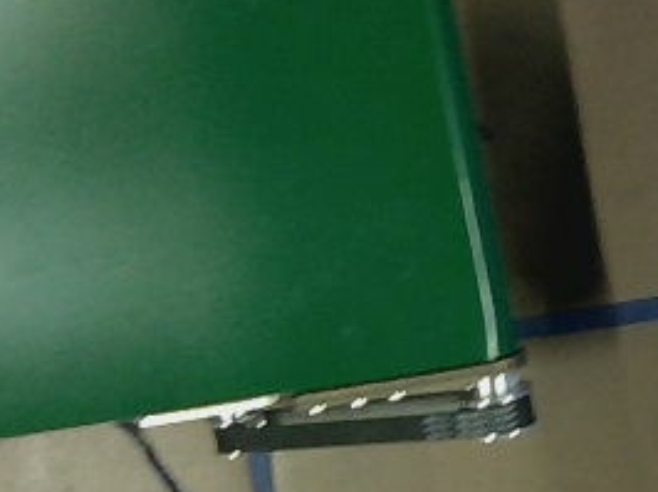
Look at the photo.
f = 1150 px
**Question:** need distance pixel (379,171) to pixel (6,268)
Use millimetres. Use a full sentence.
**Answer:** A string stretched from pixel (379,171) to pixel (6,268) would measure 132mm.

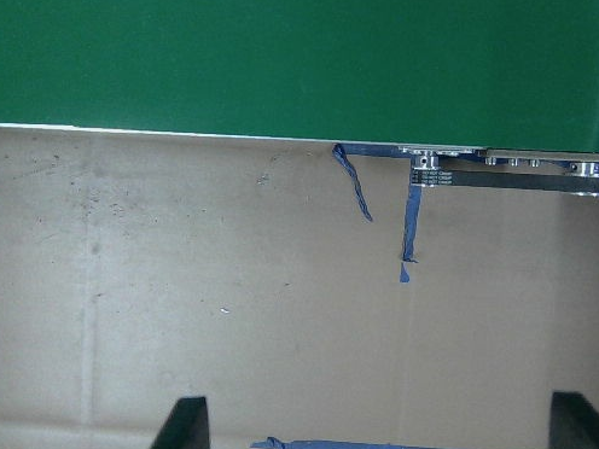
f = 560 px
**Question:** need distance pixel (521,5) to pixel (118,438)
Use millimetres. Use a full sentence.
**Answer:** A string stretched from pixel (521,5) to pixel (118,438) would measure 436mm.

